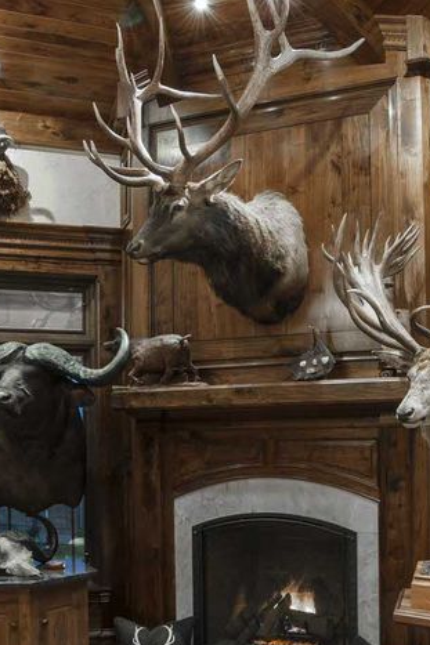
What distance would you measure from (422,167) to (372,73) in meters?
0.63

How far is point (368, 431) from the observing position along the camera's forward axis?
4.35 m

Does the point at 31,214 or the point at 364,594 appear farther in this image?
the point at 31,214

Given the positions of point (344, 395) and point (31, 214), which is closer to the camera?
point (344, 395)

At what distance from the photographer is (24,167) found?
18.2 ft

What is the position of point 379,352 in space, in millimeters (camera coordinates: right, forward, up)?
(880, 4120, -170)

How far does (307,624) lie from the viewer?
4608 millimetres

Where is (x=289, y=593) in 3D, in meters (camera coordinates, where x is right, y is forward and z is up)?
(0.46, 4.70, -1.70)

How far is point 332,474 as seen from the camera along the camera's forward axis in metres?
4.43

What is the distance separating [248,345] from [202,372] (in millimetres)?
342

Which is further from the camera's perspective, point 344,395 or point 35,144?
point 35,144

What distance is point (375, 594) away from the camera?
13.9ft

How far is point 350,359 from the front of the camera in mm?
4405

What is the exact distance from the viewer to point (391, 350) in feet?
11.5

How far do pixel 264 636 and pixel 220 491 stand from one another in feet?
3.16

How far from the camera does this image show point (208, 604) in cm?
479

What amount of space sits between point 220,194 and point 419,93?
1308mm

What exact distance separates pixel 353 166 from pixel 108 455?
2420mm

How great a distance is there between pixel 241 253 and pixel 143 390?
100 centimetres

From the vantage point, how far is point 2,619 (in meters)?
4.18

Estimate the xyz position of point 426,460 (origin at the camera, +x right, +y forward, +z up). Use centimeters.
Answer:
(116, 414, -76)
